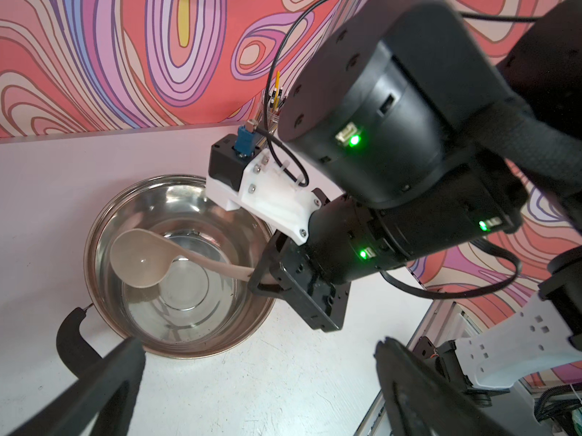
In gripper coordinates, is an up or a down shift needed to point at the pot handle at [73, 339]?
down
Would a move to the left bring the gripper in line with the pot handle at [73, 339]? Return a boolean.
True
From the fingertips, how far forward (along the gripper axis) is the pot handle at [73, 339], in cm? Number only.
9.5
